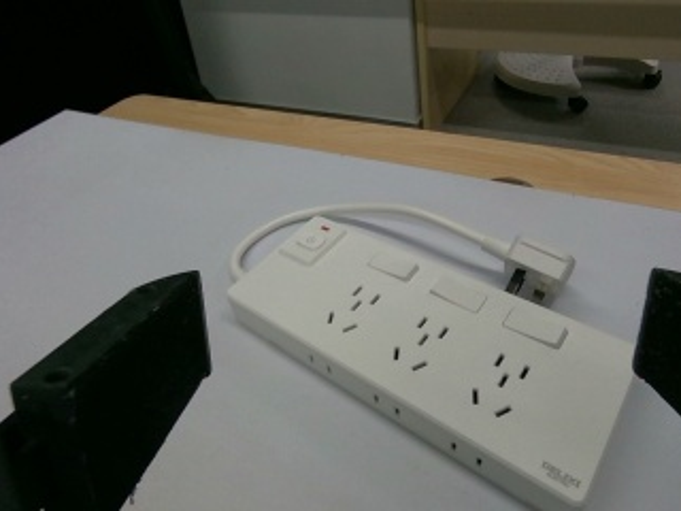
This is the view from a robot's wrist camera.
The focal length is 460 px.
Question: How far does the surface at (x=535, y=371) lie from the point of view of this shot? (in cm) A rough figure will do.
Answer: The camera sees the surface at (x=535, y=371) at a depth of 21 centimetres.

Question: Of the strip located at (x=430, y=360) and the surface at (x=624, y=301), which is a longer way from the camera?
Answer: For the strip located at (x=430, y=360) versus the surface at (x=624, y=301), the deeper object is the surface at (x=624, y=301).

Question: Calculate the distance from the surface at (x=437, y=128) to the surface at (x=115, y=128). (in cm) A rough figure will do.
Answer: Between the surface at (x=437, y=128) and the surface at (x=115, y=128), the distance is 132 centimetres.

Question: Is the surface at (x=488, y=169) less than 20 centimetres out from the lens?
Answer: No.

